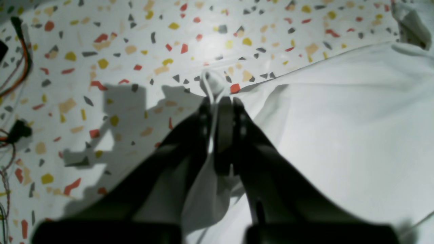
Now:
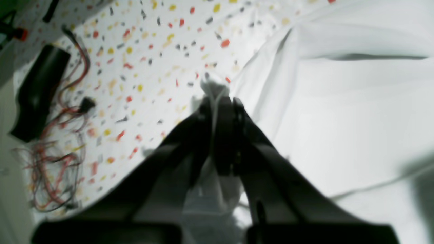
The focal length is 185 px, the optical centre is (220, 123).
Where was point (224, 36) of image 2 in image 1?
[234, 79]
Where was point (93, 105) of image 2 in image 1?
[29, 132]
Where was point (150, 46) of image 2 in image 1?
[138, 66]
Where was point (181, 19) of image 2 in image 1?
[185, 45]
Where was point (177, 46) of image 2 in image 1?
[176, 77]
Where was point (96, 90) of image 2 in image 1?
[36, 110]
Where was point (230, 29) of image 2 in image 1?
[242, 74]
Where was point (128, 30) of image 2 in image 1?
[105, 35]
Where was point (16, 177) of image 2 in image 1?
out of view
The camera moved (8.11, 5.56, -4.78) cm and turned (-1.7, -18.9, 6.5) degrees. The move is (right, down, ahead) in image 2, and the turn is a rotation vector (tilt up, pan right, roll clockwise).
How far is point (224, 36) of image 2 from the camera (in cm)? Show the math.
Same point in image 1: (234, 79)
Lens distortion: small
Corrected for the turn = (234, 79) rotated by (1.7, 18.9, -6.5) degrees = (294, 64)
Parallax in x = 294 - 224 = 70 px
Pixels from centre = 294 - 220 = 74 px
Depth = (focal length * move right - pixels from centre * move ahead) / parallax = (185 * 8.11 - 74 * (-4.78)) / 70 = (1500.35 - (-353.72)) / 70 = 1854.07 / 70 = 26.5 cm
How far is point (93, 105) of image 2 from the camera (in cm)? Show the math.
Same point in image 1: (29, 132)
Lens distortion: too large to triangulate
Depth: about 32.4 cm
